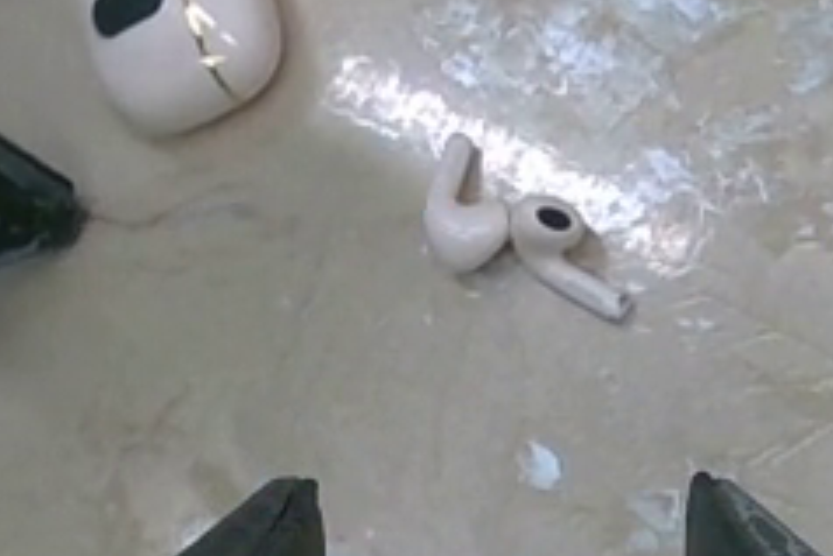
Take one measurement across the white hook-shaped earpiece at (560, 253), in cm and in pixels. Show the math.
Physical size ≈ 2.9 cm
Opposite edges: (524, 199), (602, 316)
Size in pixels = √((602 − 524)² + (316 − 199)²) = 141 px
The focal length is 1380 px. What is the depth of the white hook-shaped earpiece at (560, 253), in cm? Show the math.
Depth = focal length × physical size ÷ size in pixels = 1380 × 2.9 ÷ 141 = 28.4 cm
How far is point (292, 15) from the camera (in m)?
0.324
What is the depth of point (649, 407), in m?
0.282
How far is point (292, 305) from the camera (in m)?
0.309
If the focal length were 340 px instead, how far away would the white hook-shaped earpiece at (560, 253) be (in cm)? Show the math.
Depth = focal length × physical size ÷ size in pixels = 340 × 2.9 ÷ 141 = 7.0 cm
